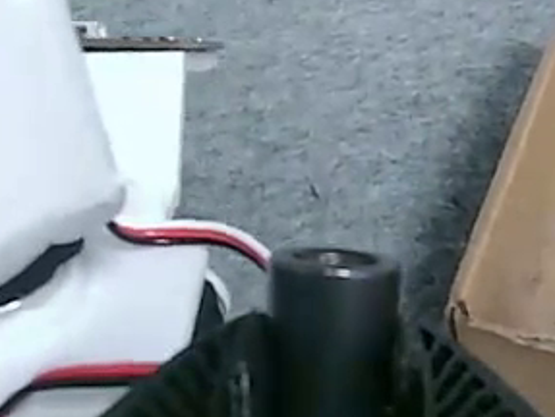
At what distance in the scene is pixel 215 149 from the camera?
1.075 feet

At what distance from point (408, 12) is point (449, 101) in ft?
0.222

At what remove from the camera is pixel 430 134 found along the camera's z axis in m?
0.307

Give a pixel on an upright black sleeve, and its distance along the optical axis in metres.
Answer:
(323, 389), 0.120 metres

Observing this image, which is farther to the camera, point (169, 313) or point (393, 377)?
point (169, 313)

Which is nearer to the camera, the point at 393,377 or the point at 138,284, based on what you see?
the point at 393,377

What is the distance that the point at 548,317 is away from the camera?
237 millimetres

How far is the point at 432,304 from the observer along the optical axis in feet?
0.823

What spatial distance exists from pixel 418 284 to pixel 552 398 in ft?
0.229

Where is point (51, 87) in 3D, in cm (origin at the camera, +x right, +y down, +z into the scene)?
(-3.4, -1.8, 13.7)

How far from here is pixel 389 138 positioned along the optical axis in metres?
0.310

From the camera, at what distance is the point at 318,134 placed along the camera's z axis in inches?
12.62

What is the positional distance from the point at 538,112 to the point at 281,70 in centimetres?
14.7

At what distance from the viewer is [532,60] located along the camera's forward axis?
1.068 feet

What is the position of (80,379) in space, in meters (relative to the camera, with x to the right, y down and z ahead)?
(-0.032, 0.028, 0.149)

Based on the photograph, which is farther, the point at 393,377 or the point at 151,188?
the point at 151,188

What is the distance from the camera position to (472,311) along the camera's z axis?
0.196 meters

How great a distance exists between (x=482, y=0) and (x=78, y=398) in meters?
0.275
